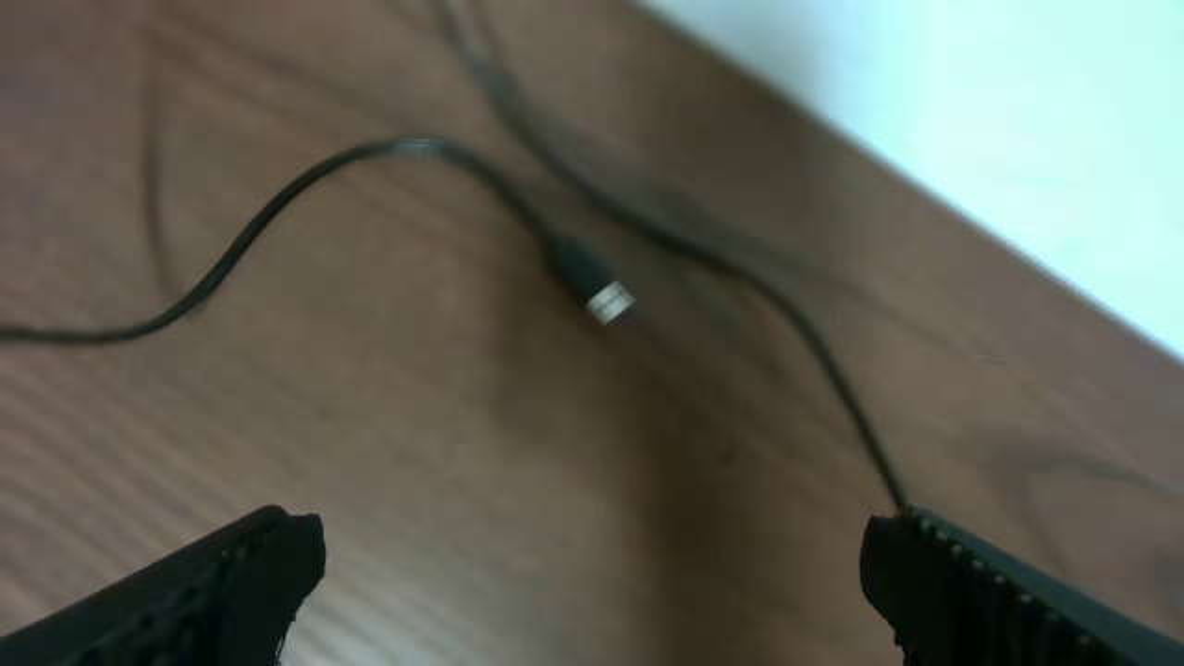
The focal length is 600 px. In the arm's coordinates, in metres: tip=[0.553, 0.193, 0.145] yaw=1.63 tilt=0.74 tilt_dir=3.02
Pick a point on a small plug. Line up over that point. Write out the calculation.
Small plug: pixel (585, 274)
Where the gripper would land: (531, 516)
Error right in the picture ~ 0.020 m
Error up in the picture ~ 0.101 m
Picture right, in the arm's axes = (cos(yaw), sin(yaw)) = (cos(1.63), sin(1.63)) = (-0.059, 0.998)
Picture up, in the arm's axes = (-sin(yaw), cos(yaw)) = (-0.998, -0.059)
Move = error right * picture right + error up * picture up = 0.020 * (-0.059, 0.998) + 0.101 * (-0.998, -0.059) = (-0.102, 0.014) m
New position = tip + move = (0.553, 0.193) + (-0.102, 0.014) = (0.451, 0.207) m
Distance to move = sqrt((-0.102)**2 + 0.014**2) = 0.103 m
Lined up already (within 0.02 m)? 0.103 >= 0.02, so no
